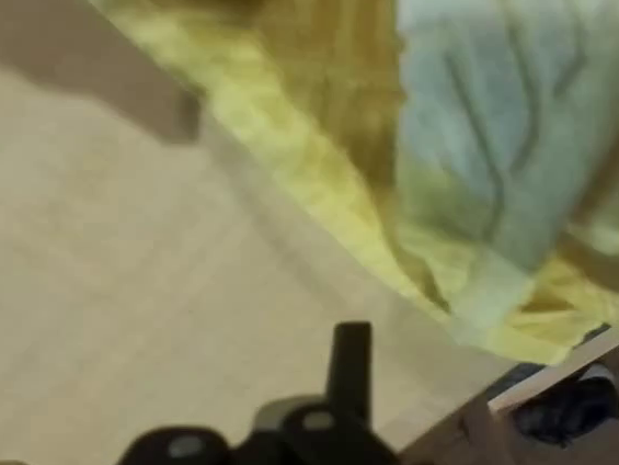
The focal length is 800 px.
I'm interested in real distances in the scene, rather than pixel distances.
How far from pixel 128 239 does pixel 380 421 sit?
12.0 cm

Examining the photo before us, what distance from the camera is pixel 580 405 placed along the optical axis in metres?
0.760

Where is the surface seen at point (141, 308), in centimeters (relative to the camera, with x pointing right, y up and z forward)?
(-5.0, -2.4, 25.2)

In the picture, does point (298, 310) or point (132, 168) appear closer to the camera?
point (132, 168)

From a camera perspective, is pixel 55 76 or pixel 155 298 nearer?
pixel 55 76

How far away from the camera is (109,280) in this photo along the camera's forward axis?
0.800ft

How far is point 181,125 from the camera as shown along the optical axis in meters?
0.214

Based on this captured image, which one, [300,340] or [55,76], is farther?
[300,340]

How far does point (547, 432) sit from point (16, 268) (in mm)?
641

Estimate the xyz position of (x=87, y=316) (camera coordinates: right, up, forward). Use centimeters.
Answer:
(-6.6, -2.6, 25.1)

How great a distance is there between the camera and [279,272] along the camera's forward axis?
0.811 ft

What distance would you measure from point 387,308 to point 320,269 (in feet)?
0.094

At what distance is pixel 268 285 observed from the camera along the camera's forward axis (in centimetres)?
25.0

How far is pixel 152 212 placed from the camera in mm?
231

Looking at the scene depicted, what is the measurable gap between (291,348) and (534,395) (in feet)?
1.954

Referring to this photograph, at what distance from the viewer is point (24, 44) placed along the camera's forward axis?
0.199 meters

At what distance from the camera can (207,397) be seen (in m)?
0.280

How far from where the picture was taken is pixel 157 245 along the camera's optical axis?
237mm

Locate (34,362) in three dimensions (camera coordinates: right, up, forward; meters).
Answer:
(-0.085, -0.041, 0.262)

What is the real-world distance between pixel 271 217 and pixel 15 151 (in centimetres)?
6.7

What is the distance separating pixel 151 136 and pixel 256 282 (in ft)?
0.188
